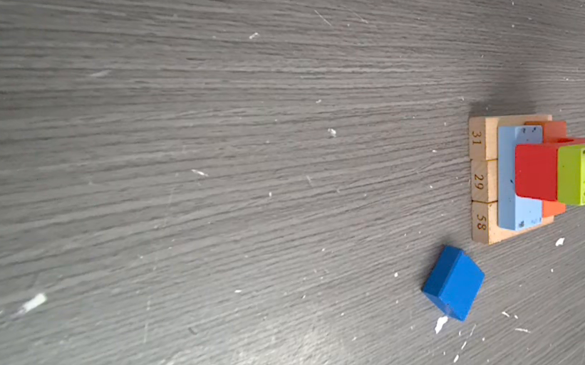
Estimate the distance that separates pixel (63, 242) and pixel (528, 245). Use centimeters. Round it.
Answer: 27 cm
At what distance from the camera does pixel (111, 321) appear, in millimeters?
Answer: 199 mm
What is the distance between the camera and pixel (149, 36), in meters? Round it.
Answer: 0.20 m
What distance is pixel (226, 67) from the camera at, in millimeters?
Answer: 209 mm
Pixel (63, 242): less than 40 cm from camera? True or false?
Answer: True
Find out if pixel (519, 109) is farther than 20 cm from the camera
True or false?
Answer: True
